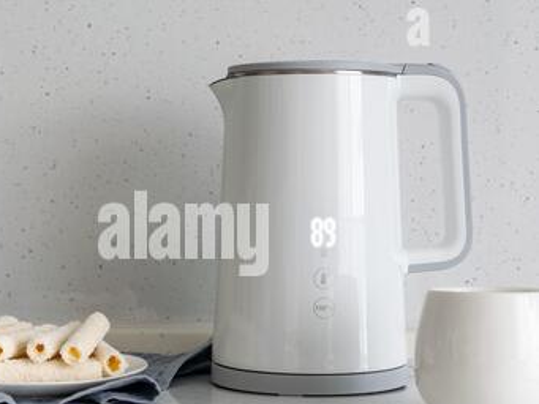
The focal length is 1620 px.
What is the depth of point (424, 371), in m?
1.133
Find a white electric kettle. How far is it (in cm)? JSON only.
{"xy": [329, 223], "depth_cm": 122.4}
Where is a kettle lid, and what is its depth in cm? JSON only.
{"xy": [315, 68], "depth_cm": 122.3}
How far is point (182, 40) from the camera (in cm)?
142.4
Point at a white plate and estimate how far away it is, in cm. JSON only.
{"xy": [18, 389], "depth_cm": 117.5}
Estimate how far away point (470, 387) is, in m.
1.110
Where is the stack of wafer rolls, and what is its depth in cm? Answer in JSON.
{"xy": [24, 351], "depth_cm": 120.1}
